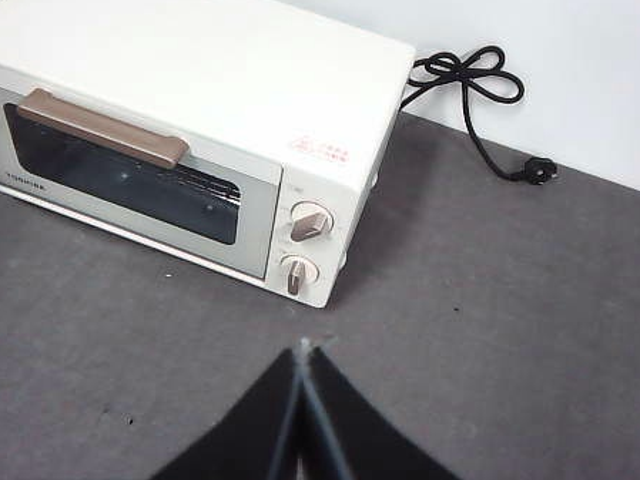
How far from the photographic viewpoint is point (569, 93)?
800mm

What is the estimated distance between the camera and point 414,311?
2.245ft

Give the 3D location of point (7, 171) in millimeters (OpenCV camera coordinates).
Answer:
(-306, -67, 626)

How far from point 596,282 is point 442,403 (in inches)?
10.44

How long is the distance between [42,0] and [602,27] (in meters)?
0.586

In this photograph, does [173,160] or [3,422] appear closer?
[173,160]

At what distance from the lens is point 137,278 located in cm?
64.5

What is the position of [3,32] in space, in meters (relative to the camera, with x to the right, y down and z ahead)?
(-0.266, -0.175, 0.537)

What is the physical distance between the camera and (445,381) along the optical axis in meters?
0.639

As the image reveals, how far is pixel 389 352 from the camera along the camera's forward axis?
64.7cm

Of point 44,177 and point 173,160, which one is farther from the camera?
point 44,177

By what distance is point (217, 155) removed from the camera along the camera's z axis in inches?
20.28

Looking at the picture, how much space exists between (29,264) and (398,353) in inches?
14.89

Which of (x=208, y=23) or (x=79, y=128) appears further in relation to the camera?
(x=208, y=23)

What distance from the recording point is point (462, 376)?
2.115 feet

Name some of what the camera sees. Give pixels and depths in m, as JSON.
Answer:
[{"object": "oven", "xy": [205, 43], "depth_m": 0.573}]

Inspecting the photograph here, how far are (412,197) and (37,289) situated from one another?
43.5cm

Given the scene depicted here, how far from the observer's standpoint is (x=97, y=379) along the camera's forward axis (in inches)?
22.56
